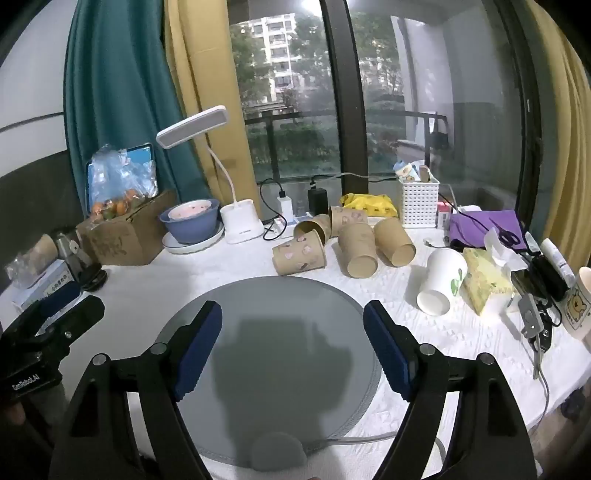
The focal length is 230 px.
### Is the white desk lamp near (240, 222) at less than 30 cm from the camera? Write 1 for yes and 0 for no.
0

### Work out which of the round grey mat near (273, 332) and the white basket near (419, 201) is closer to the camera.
The round grey mat

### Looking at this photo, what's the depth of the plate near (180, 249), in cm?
52.1 cm

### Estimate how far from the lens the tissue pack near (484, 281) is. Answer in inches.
9.7 in

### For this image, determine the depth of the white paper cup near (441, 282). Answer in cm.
25.5 cm

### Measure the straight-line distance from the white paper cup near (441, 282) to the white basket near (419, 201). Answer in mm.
288 mm

